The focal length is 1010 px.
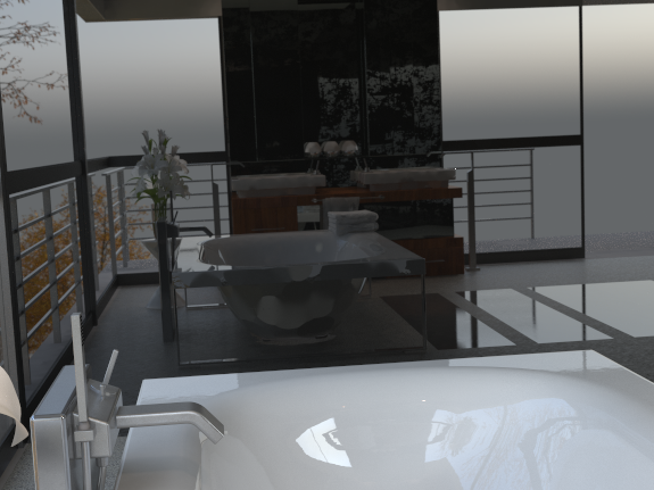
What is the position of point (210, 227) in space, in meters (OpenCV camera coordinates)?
(-0.46, -0.07, 4.00)

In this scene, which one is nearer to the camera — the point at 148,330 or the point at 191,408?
the point at 191,408

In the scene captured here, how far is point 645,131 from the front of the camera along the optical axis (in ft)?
13.7

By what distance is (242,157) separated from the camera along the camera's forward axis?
399 centimetres

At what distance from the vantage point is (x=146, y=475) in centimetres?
202

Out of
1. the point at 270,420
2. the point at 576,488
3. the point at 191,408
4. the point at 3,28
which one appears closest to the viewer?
the point at 191,408

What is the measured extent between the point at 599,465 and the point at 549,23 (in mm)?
2214

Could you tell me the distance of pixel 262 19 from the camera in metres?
3.95

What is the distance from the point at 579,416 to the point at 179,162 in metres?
2.02

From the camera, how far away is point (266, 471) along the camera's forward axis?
8.45ft

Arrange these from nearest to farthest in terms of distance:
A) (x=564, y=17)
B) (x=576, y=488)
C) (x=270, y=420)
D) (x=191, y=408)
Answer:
(x=191, y=408) → (x=576, y=488) → (x=270, y=420) → (x=564, y=17)

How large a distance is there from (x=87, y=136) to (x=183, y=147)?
375mm

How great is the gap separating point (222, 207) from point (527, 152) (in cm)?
126

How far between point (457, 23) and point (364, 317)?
1.24m

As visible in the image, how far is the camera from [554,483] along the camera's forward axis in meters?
2.54

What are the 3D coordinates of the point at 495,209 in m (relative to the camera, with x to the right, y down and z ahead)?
(0.69, -0.14, 4.13)

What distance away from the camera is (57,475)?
1723mm

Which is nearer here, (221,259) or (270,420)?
(270,420)

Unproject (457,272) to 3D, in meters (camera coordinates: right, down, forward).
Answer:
(0.54, 0.11, 4.14)

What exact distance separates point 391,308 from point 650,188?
1.18 meters

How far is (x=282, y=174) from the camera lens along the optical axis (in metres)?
4.02

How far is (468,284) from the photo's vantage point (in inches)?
163
